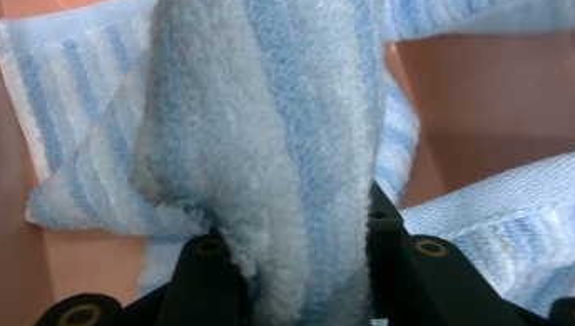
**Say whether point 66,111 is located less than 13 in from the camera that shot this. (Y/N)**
Y

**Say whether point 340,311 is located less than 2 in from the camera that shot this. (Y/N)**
N

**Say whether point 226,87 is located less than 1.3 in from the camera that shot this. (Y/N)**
N

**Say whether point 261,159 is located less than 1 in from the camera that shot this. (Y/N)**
N

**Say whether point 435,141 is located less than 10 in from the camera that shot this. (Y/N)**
Y

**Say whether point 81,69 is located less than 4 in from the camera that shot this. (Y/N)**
N

